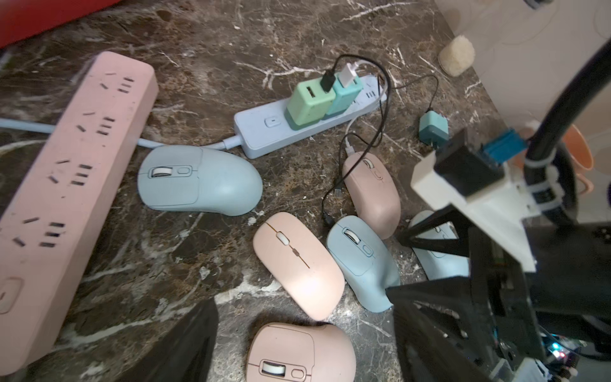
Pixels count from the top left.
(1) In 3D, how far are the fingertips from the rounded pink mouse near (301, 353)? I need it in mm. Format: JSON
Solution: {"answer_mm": 118}
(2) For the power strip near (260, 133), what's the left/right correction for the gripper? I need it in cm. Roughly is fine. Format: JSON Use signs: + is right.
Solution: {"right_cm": -5}
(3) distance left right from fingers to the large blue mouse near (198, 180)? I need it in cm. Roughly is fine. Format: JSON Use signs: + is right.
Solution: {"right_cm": -9}
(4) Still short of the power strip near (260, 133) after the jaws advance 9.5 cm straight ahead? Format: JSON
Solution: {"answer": true}
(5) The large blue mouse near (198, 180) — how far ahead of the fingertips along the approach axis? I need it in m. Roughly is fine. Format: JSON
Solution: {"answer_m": 0.11}
